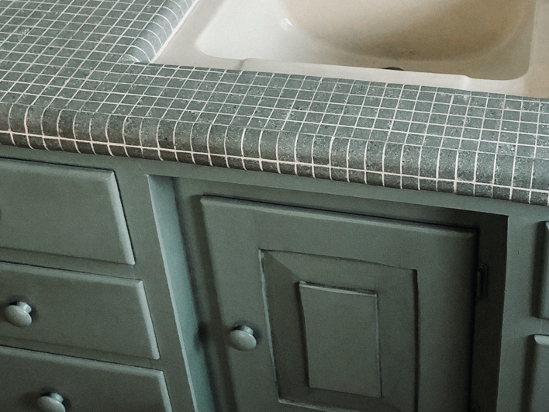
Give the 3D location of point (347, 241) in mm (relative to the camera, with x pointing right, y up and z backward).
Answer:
(96, -47, -1188)

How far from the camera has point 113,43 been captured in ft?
4.08

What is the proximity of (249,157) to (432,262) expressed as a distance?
0.29 meters

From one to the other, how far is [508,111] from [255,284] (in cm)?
45

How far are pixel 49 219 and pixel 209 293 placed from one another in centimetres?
25

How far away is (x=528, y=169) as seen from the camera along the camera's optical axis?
38.5 inches

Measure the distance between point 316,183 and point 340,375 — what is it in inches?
15.1

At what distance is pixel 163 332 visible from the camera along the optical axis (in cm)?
135

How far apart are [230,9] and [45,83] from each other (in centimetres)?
35

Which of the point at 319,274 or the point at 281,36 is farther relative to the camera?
the point at 281,36

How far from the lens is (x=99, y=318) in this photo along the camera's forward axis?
1354 mm

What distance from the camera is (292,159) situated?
105cm

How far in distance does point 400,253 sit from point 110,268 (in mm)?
409

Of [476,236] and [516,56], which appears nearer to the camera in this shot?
[476,236]

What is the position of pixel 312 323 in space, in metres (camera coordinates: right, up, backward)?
(0.06, -0.17, -1.30)

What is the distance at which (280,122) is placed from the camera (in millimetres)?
1078

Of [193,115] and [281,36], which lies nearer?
[193,115]

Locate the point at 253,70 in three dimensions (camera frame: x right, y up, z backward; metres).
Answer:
(-0.03, 0.18, -1.19)

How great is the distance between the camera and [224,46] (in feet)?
4.53

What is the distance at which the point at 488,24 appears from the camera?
1.44m

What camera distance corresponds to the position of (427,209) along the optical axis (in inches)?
44.8
